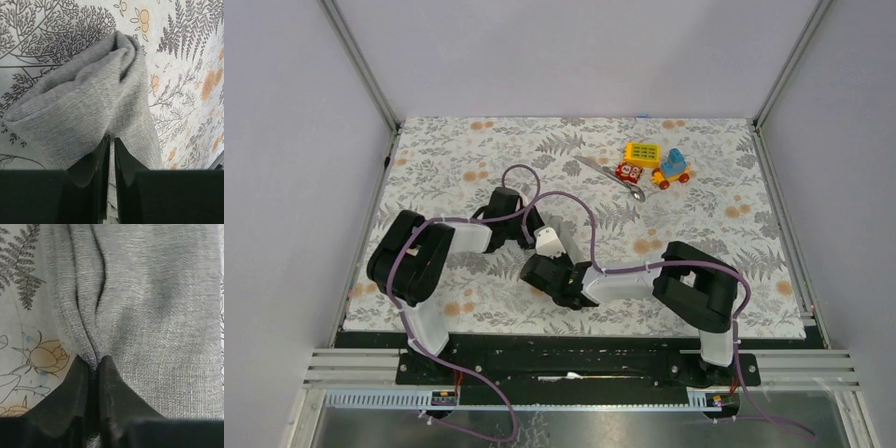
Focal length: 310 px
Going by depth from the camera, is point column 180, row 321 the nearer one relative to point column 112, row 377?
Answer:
no
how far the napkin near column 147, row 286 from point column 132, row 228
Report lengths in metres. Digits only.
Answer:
0.029
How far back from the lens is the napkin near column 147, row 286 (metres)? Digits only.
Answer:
0.153
